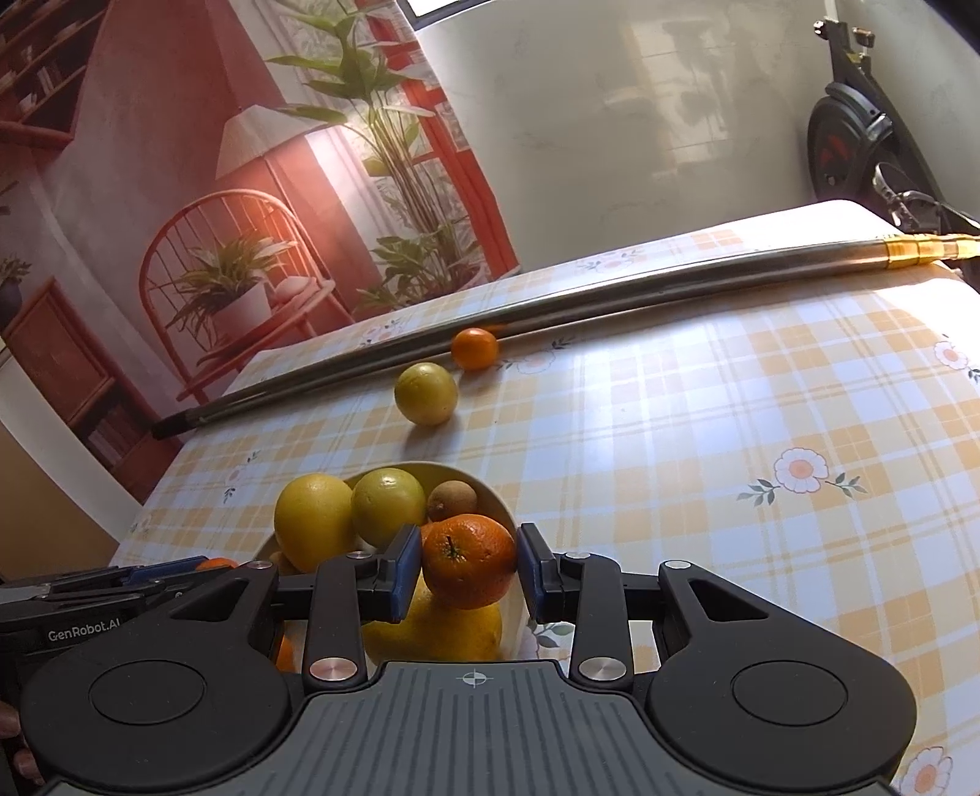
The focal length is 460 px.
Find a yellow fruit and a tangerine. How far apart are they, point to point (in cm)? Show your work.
Yellow fruit: at (311, 520), depth ≈ 24.6 cm
Tangerine: at (474, 349), depth ≈ 36.3 cm
Offset in the image plane ≈ 14.9 cm
Depth offset = 36.3 − 24.6 = 11.7 cm
Distance = √(offset in the image plane² + depth offset²) = √(14.9² + 11.7²) = 18.9 cm
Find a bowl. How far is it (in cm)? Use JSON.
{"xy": [430, 474], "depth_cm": 27.2}
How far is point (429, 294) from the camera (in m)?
1.155
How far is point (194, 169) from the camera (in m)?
0.735
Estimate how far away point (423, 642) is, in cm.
16.1
